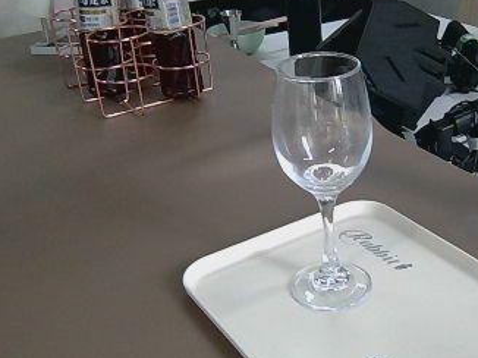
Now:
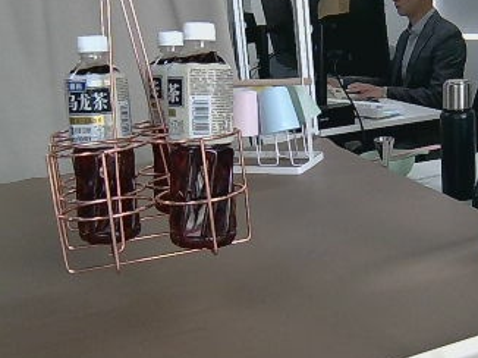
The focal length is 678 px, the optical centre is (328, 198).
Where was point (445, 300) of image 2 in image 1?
[267, 188]
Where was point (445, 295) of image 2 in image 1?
[268, 183]
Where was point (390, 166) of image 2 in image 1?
[239, 40]
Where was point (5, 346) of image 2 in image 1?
out of view
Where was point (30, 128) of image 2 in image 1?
out of view
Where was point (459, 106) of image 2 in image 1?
out of view
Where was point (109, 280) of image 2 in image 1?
out of view
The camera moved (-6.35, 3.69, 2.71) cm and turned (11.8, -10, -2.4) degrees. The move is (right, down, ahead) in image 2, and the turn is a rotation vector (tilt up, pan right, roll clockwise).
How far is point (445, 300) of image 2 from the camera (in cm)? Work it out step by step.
Same point in image 1: (267, 188)
Lens distortion: small
With the camera's turn undone = (267, 188) rotated by (-11.8, 10, 2.4) degrees = (383, 329)
Shift in x = 383 − 445 = -62 px
Pixels from centre = 383 − 328 = 55 px
Depth = (focal length × move right − pixels from centre × move ahead) / shift = (678 × (-6.35) − 55 × 2.71) / (-62) = (-4305.3 − 149.05) / (-62) = -4454.35 / (-62) = 71.8 cm
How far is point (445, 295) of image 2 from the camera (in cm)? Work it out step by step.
Same point in image 1: (268, 183)
Lens distortion: small
With the camera's turn undone = (268, 183) rotated by (-11.8, 10, 2.4) degrees = (385, 324)
Shift in x = 385 − 445 = -60 px
Pixels from centre = 385 − 328 = 57 px
Depth = (focal length × move right − pixels from centre × move ahead) / shift = (678 × (-6.35) − 57 × 2.71) / (-60) = (-4305.3 − 154.47) / (-60) = -4459.77 / (-60) = 74.3 cm
